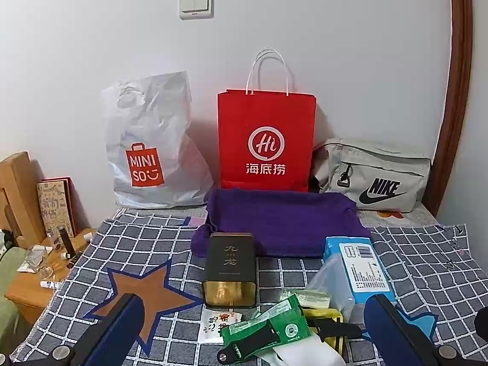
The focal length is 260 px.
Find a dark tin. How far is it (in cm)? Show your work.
Position in the image: (232, 268)
Edge pixels: (204, 270), (256, 270)
Span in pixels = 256 - 204 = 52 px
True span ≈ 7.7 cm
Depth = focal length × true span / span in pixels = 260 × 7.7 / 52 = 38.5 cm
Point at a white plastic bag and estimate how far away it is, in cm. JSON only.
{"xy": [150, 146], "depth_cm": 50.9}
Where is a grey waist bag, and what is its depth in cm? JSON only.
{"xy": [375, 176], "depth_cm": 62.3}
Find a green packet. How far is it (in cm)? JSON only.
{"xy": [281, 326], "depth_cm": 29.7}
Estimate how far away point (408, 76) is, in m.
0.60
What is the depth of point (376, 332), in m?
0.09
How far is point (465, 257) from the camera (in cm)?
49.7
